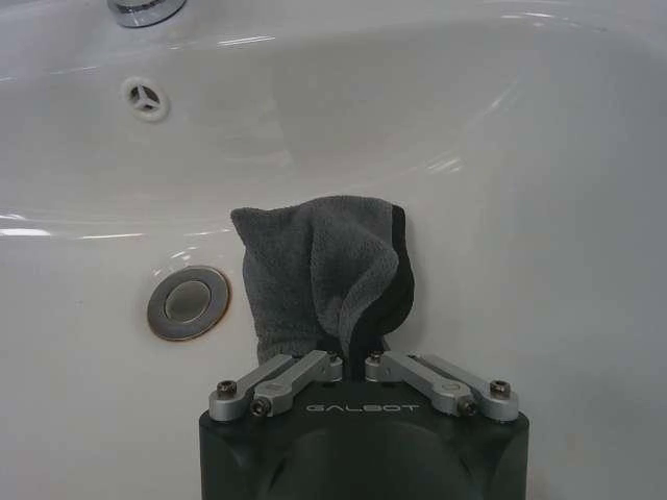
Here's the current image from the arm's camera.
1. How much jaw opening does the round chrome drain at (189, 302) require, in inches?
2.3
2. From where this photo was taken, how far away is the round chrome drain at (189, 302), in inches?
10.8
